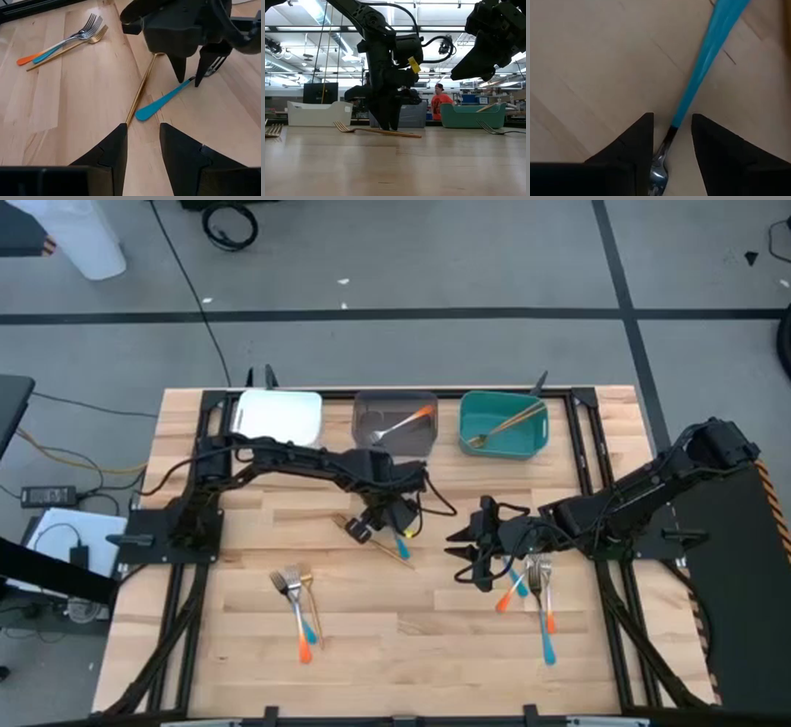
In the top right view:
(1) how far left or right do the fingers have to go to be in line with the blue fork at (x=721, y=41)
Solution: 2.0 centimeters to the right, roughly.
